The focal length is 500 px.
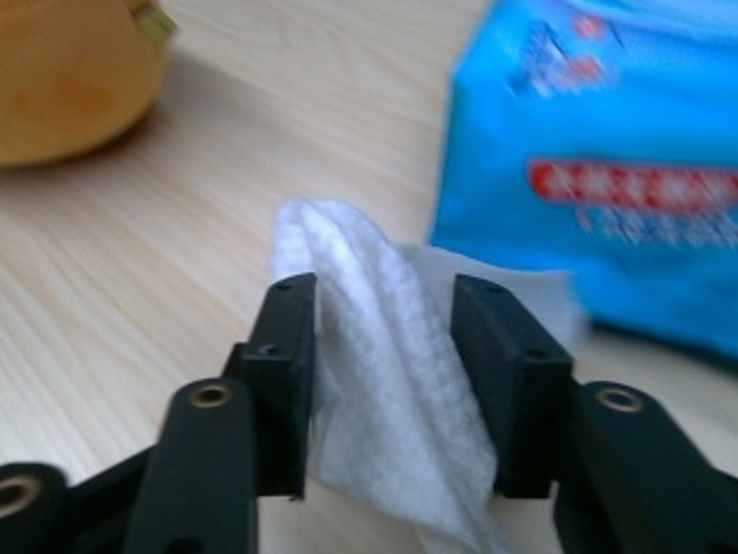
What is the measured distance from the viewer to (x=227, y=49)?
0.253 meters

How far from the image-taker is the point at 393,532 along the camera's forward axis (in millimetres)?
120

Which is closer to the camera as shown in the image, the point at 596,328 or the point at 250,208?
the point at 596,328

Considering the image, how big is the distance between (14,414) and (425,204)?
0.491ft

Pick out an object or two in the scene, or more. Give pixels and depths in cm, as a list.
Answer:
- white wipe [370, 347]: 9.4 cm

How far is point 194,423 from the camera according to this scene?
0.060m

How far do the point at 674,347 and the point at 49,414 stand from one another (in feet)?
0.603

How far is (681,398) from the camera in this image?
144mm

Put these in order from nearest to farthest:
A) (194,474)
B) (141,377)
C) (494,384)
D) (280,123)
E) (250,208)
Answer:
(194,474), (494,384), (141,377), (250,208), (280,123)

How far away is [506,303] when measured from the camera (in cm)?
9.0

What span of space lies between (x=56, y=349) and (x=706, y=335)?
18.6 centimetres

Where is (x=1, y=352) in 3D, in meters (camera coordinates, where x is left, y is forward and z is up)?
(0.117, 0.150, -0.024)

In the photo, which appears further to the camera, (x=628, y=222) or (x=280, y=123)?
(x=280, y=123)

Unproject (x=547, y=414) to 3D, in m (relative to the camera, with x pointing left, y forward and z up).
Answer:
(-0.025, 0.073, -0.019)

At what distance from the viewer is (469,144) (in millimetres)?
135

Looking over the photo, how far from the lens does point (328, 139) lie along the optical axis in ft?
0.692

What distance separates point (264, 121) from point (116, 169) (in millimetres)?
66

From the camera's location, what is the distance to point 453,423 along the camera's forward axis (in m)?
0.087
